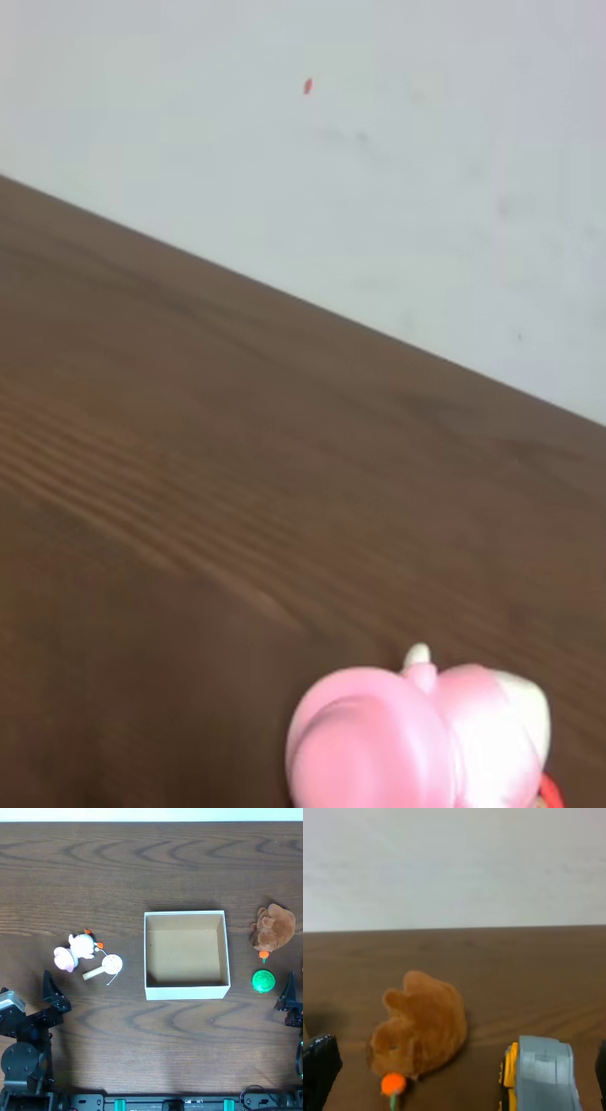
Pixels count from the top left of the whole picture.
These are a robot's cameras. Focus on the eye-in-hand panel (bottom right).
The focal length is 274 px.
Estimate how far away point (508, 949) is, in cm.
54.9
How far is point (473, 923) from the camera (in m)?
0.631
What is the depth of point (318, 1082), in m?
0.086
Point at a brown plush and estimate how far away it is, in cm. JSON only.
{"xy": [421, 1023], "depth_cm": 26.3}
